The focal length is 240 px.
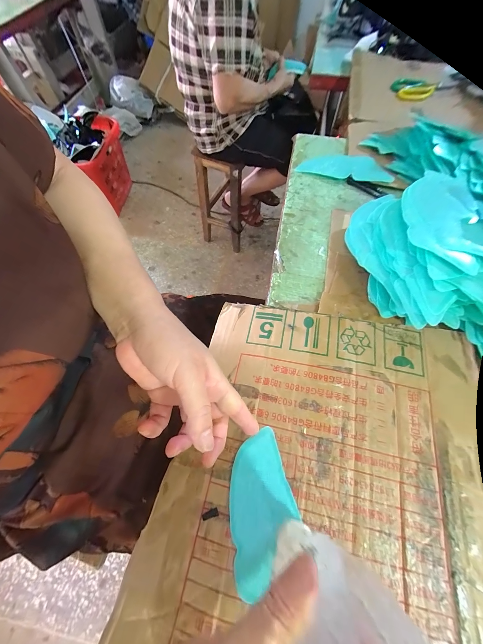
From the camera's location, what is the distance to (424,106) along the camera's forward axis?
0.624 meters

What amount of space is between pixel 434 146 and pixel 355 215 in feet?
0.638

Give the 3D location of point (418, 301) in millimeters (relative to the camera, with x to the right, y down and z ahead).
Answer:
(205, -24, 276)

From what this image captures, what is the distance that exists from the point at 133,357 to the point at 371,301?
0.309 meters

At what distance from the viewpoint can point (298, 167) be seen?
0.479m

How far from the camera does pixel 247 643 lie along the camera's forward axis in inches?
4.56

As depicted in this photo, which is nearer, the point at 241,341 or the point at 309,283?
the point at 241,341

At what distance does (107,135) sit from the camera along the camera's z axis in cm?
136.9

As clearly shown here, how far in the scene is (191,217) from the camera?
1481 millimetres

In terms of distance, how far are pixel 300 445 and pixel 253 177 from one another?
3.517 ft

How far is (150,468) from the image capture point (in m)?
0.344

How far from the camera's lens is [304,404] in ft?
0.888

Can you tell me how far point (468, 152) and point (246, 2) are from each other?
616mm

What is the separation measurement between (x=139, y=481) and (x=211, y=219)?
117.6cm

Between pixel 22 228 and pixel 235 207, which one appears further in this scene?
pixel 235 207

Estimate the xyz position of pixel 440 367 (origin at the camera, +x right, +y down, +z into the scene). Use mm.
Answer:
(239, 55, 286)

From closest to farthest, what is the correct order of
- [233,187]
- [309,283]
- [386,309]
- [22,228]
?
[22,228] → [386,309] → [309,283] → [233,187]

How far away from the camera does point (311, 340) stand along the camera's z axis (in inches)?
11.99

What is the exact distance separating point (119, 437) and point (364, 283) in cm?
39.2

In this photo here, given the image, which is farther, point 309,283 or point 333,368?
point 309,283

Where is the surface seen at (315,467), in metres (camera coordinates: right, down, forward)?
(0.075, 0.148, 0.242)

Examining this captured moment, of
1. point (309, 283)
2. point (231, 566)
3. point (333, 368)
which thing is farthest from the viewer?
point (309, 283)

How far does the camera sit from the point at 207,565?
21.5cm
